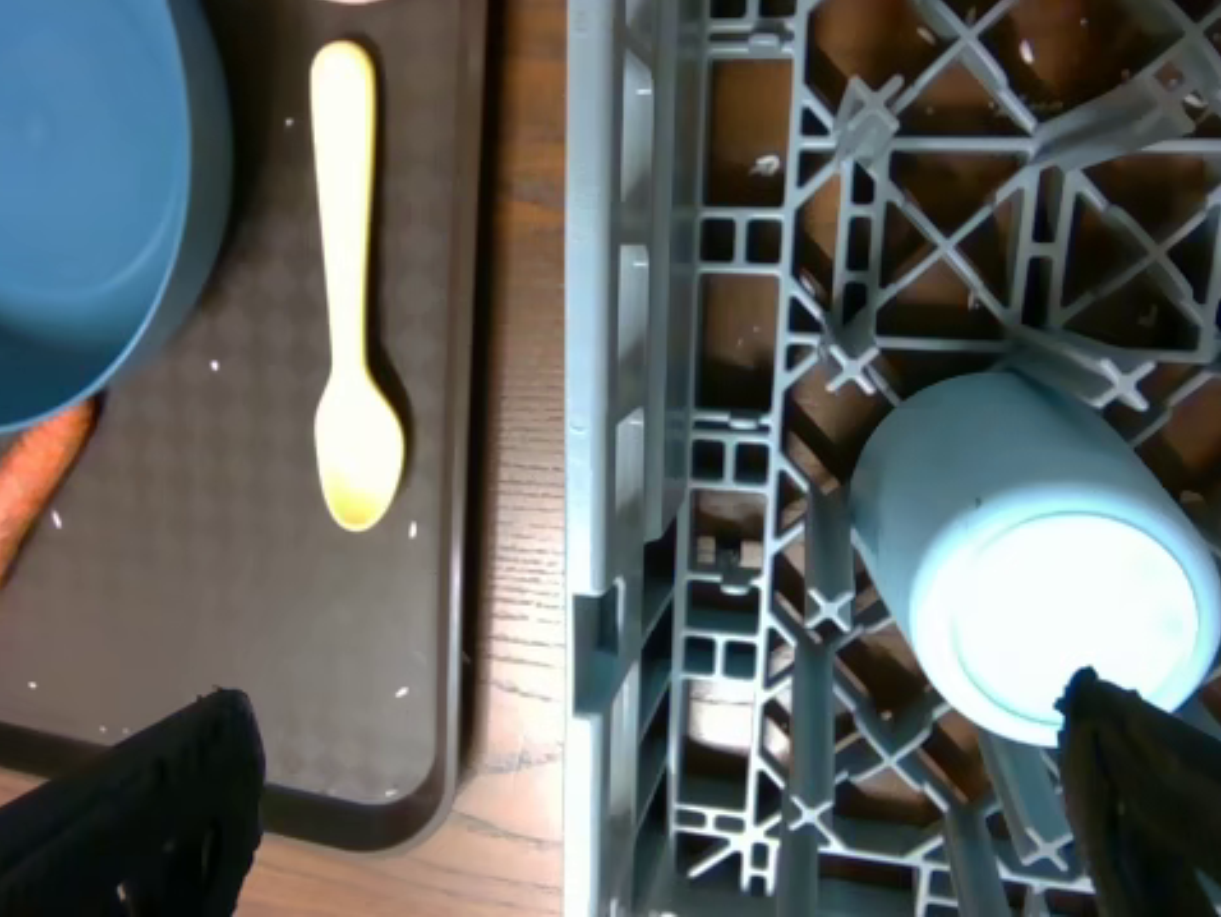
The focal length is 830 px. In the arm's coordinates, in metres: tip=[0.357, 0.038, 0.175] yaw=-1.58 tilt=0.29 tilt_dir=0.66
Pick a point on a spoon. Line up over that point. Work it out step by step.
Spoon: at (358, 430)
Spot straight below the gripper: (746, 456)
Gap right in the image ≈ -0.135 m
Gap up in the image ≈ 0.003 m
Image right, in the arm's axes = (cos(yaw), sin(yaw)) = (cos(-1.58), sin(-1.58)) = (-0.009, -1.000)
Image up, in the arm's axes = (-sin(yaw), cos(yaw)) = (1.000, -0.009)
Move = gap right × image right + gap up × image up = -0.135 × (-0.009, -1.000) + 0.003 × (1.000, -0.009) = (0.004, 0.135) m
New position = tip + move = (0.357, 0.038) + (0.004, 0.135) = (0.361, 0.173) m
Distance to move = √(0.004² + 0.135²) = 0.135 m
Lined up already (within 0.02 m)? 0.135 ≥ 0.02, so no
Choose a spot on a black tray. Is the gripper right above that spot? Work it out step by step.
Black tray: at (195, 583)
Spot straight below the gripper: (746, 456)
Gap right in the image ≈ -0.215 m
Gap up in the image ≈ -0.063 m
Image right, in the arm's axes = (cos(yaw), sin(yaw)) = (cos(-1.58), sin(-1.58)) = (-0.009, -1.000)
Image up, in the arm's axes = (-sin(yaw), cos(yaw)) = (1.000, -0.009)
Move = gap right × image right + gap up × image up = -0.215 × (-0.009, -1.000) + (-0.063) × (1.000, -0.009) = (-0.061, 0.216) m
New position = tip + move = (0.357, 0.038) + (-0.061, 0.216) = (0.296, 0.254) m
Distance to move = √((-0.061)² + 0.216²) = 0.224 m
Lined up (within 0.02 m)? 0.224 ≥ 0.02, so no
